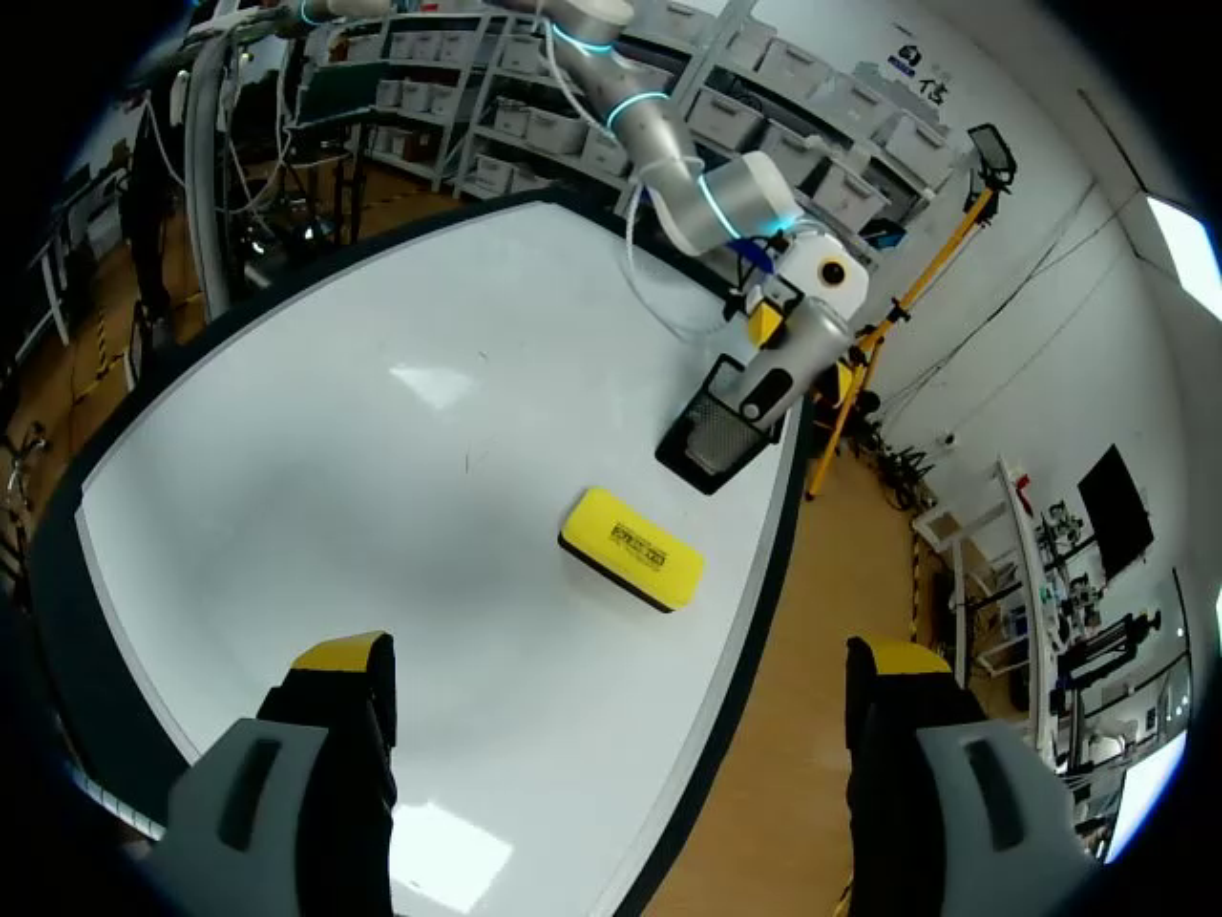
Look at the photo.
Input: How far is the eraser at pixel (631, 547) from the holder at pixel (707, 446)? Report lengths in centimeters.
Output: 12.2 cm
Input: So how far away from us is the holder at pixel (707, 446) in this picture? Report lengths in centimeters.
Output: 35.6 cm
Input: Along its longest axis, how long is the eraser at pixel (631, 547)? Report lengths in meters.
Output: 0.114 m
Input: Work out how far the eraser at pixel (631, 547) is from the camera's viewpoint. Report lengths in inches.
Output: 11.6 in
